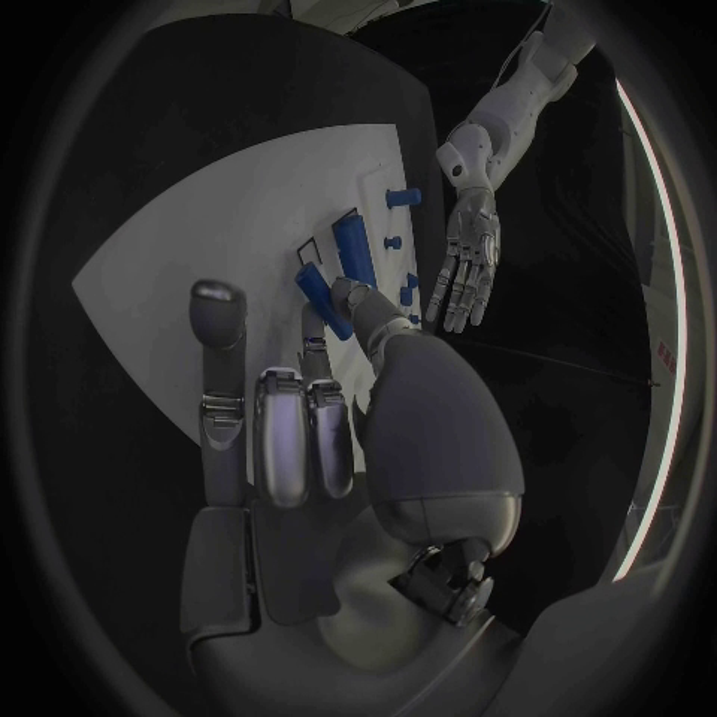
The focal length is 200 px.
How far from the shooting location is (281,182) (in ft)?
0.396

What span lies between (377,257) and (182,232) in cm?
20.0

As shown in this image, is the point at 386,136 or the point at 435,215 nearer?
the point at 386,136

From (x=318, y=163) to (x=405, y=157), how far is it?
23.1cm

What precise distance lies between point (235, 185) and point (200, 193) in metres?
0.023

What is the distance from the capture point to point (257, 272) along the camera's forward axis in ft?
0.396

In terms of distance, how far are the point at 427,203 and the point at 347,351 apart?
1.280ft

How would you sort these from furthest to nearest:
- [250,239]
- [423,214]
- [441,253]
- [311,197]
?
[441,253]
[423,214]
[311,197]
[250,239]

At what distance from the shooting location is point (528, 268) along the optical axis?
549mm

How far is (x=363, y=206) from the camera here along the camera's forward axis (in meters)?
0.199

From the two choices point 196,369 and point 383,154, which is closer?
point 196,369

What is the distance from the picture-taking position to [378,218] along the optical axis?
221mm

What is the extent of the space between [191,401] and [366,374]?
7.69 inches

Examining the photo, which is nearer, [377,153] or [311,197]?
[311,197]

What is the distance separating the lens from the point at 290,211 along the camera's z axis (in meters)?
0.132

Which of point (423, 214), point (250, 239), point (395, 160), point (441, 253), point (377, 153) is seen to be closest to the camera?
point (250, 239)

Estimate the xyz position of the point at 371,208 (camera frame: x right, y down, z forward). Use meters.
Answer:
(0.022, -0.137, 0.206)

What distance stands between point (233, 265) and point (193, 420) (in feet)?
0.259

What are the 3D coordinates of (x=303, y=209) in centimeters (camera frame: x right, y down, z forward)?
(-3.8, -9.5, 14.1)

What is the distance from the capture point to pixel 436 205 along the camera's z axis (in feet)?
1.558

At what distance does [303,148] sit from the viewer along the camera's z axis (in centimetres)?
12.8

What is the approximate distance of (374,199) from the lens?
8.24 inches

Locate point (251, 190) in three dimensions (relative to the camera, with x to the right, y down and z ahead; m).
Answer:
(-0.066, -0.088, 0.105)
